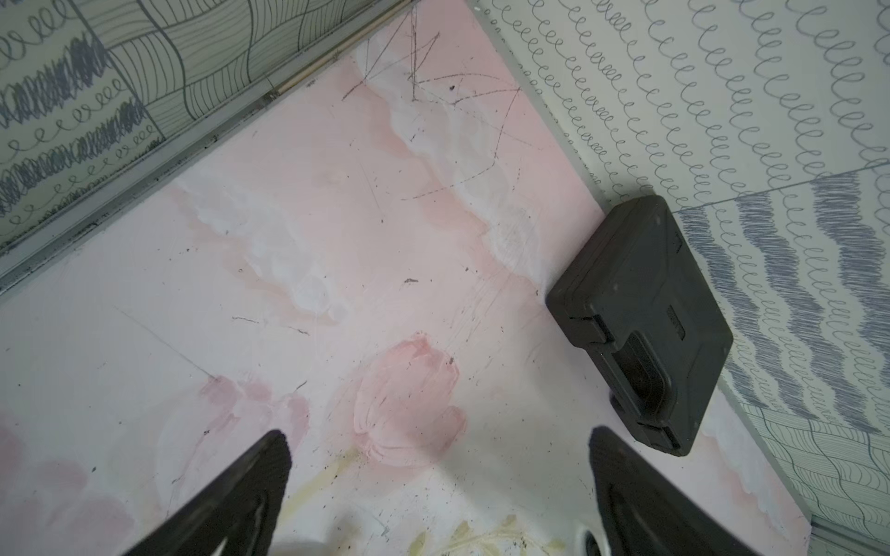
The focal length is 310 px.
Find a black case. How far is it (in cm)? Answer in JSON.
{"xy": [632, 304], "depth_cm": 32.8}
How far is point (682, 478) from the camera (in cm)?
44.8
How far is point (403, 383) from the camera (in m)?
0.282
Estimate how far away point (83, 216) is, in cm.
20.6
